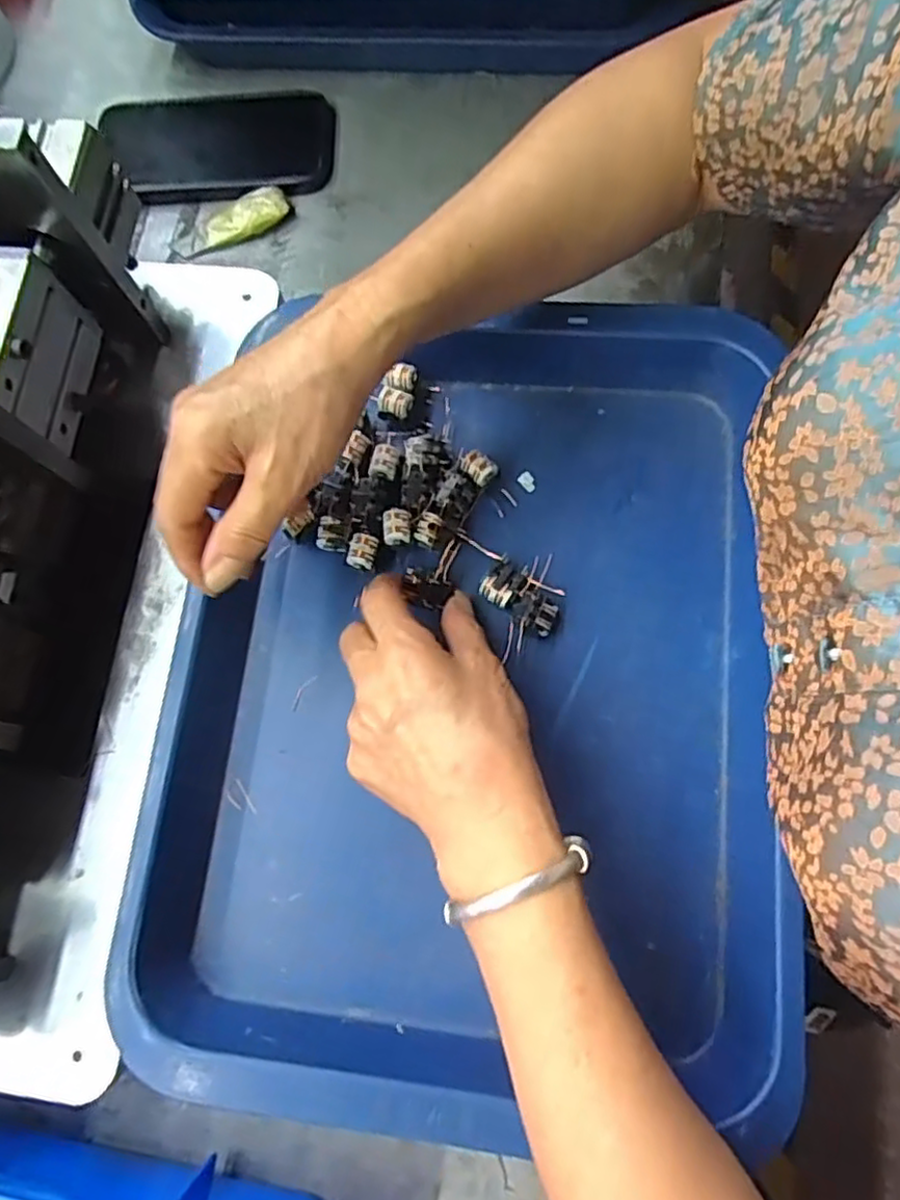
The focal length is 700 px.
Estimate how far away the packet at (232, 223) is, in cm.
48.1
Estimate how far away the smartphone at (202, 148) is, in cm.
49.2
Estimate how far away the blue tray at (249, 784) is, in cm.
34.2
